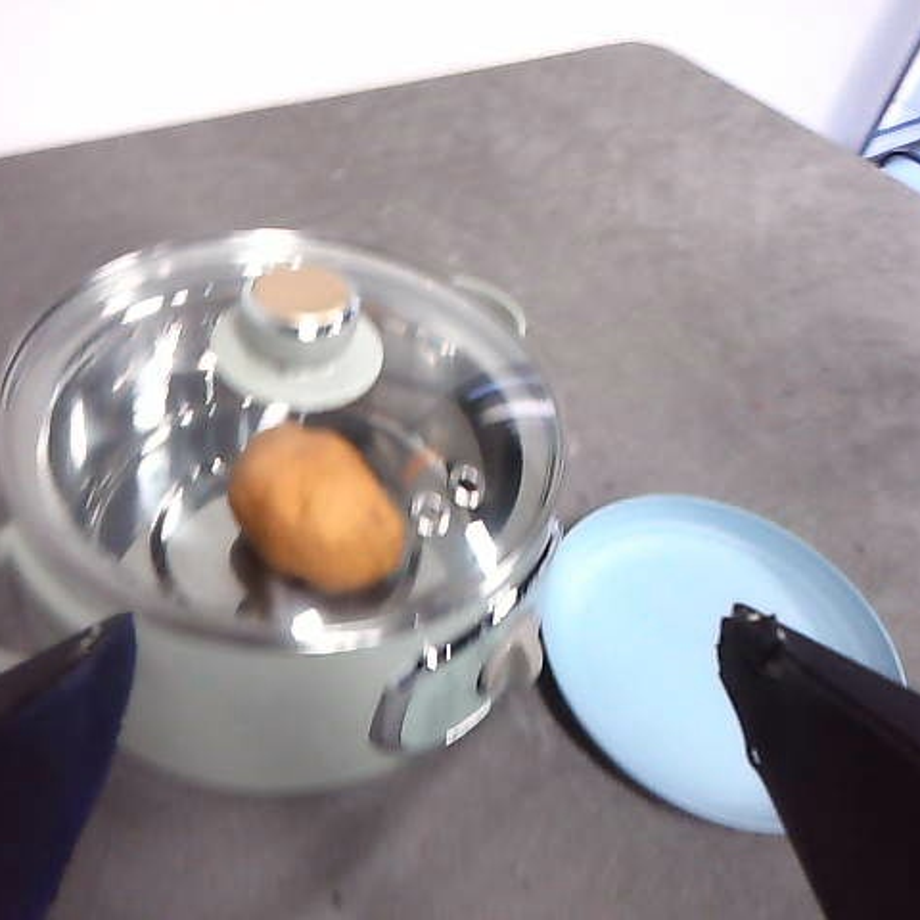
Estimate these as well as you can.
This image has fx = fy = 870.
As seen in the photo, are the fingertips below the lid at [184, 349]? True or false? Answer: True.
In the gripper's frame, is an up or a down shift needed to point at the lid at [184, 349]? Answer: In the gripper frame, the vertical direction toward the lid at [184, 349] is down.
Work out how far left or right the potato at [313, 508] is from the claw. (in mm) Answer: Roughly 53 mm to the left.
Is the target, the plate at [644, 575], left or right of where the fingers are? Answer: Right.
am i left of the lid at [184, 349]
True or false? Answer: False.
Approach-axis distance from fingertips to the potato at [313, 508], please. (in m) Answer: Close to 0.239 m.
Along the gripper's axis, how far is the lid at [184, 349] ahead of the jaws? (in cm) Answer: That'd be 30.6 cm.
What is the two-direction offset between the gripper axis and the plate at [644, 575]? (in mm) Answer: Shift 125 mm to the right and 171 mm down.
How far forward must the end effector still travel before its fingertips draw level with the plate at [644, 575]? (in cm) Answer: Estimated 34.1 cm.
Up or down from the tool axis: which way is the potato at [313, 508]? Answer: Go down.
